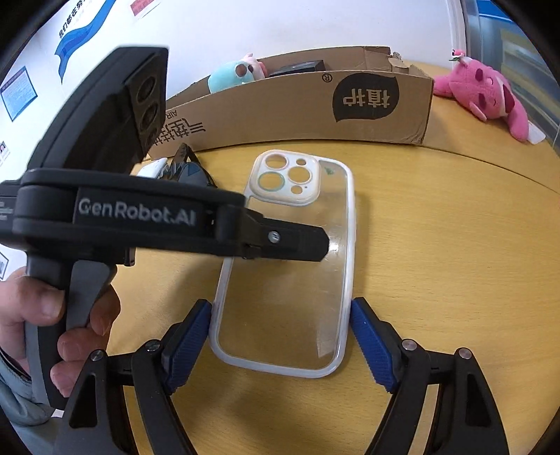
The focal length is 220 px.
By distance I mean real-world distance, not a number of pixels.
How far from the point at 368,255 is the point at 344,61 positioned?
19.31 inches

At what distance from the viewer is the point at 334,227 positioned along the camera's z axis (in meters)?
0.154

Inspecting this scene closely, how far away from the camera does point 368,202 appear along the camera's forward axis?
180 mm

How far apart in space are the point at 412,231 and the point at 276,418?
0.172 metres

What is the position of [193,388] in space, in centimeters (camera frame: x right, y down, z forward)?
(-6.7, 11.6, 12.7)

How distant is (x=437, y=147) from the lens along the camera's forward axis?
196 millimetres

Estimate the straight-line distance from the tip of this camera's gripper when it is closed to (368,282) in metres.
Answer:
0.063

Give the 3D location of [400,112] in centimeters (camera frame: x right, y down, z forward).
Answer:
(13.5, -14.2, 18.2)

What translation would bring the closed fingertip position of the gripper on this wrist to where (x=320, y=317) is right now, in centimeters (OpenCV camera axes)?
(2.5, 1.4, 0.2)

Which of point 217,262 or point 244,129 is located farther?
point 244,129

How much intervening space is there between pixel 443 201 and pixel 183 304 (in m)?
0.254

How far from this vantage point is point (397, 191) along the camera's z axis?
7.03 inches

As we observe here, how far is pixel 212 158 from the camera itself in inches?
11.84

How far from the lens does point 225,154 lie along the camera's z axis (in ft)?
0.971

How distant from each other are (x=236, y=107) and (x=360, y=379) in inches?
12.16

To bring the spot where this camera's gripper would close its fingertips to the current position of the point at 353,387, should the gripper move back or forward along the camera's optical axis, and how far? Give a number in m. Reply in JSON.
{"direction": "back", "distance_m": 0.025}

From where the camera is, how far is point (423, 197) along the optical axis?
166 mm

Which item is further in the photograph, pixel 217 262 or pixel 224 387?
pixel 217 262

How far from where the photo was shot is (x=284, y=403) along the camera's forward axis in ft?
0.358

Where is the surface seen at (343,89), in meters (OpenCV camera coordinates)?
(0.068, -0.161, 0.183)

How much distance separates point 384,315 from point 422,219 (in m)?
0.090

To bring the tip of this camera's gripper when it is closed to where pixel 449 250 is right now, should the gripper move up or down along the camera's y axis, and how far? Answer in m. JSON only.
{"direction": "up", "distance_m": 0.027}

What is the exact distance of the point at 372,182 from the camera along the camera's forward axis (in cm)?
19.2

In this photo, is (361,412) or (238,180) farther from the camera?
(238,180)

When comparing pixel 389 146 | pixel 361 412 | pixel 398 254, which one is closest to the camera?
pixel 361 412

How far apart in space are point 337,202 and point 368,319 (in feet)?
0.304

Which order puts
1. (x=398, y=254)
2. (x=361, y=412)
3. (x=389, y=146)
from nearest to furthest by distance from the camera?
(x=361, y=412), (x=398, y=254), (x=389, y=146)
